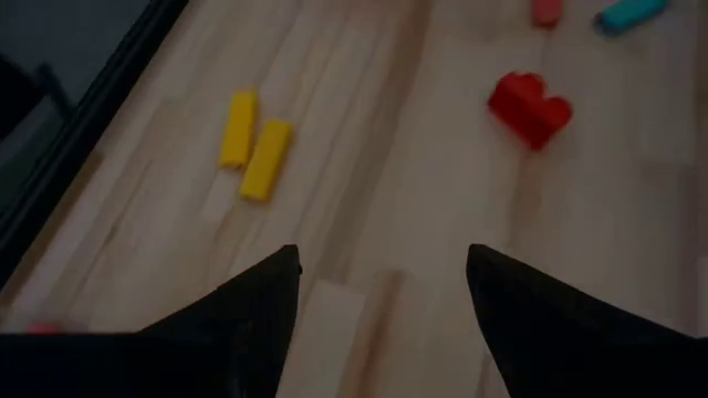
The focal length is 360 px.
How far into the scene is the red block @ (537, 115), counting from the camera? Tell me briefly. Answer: Roughly 28.9 cm from the viewpoint.
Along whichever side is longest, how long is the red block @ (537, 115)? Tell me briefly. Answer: 6.3 cm end to end.
